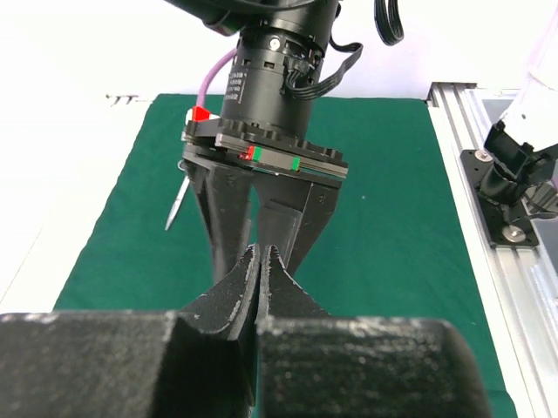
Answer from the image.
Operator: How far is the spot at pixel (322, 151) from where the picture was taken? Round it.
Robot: That's 0.20 meters.
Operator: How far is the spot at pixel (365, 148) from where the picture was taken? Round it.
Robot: That's 0.64 meters.
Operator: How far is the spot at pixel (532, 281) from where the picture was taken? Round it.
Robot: That's 0.47 meters.
